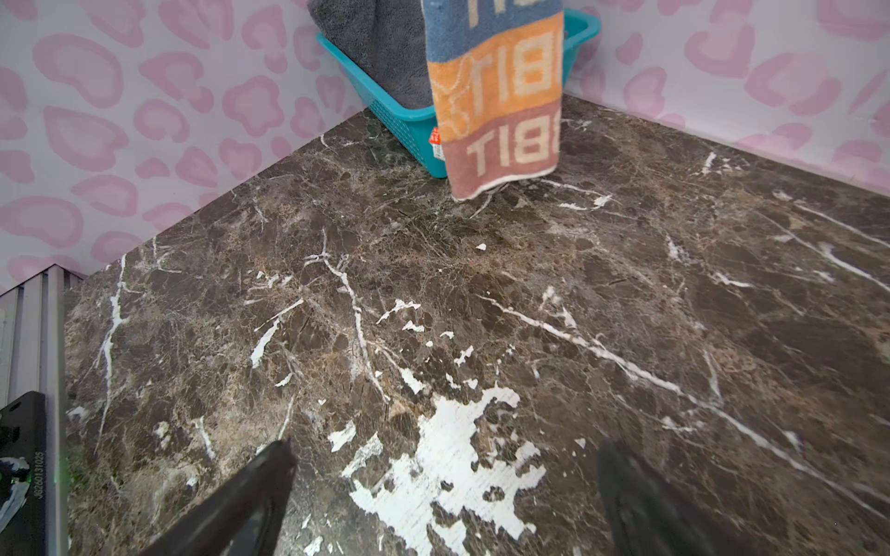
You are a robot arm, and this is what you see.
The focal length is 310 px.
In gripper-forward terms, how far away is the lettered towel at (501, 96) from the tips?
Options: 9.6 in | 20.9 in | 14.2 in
9.6 in
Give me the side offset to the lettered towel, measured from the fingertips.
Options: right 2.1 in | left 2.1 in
right 2.1 in
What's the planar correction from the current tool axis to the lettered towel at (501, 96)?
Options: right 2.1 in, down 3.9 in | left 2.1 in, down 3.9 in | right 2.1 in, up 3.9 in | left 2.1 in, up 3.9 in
right 2.1 in, up 3.9 in
